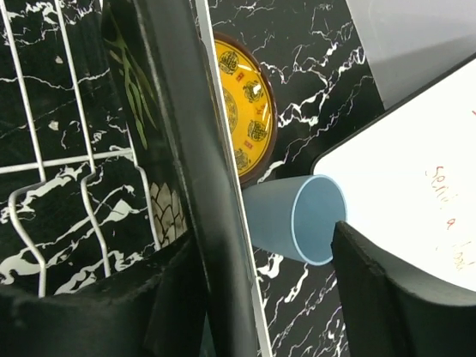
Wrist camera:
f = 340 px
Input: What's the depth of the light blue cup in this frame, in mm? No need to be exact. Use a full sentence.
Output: The distance from the camera to the light blue cup is 331 millimeters.
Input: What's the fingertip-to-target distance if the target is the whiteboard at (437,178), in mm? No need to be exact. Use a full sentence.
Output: Distance from the claw tips to the whiteboard is estimated at 372 millimeters.
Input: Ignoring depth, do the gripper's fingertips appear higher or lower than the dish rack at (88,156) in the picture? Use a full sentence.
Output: The gripper's fingertips are lower in the picture.
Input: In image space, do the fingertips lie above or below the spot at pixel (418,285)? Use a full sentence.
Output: The fingertips appear above the spot at pixel (418,285) in the photo.
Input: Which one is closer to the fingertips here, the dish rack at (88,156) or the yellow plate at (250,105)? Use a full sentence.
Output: From the fingertips, the nearer of the dish rack and the yellow plate is the dish rack.
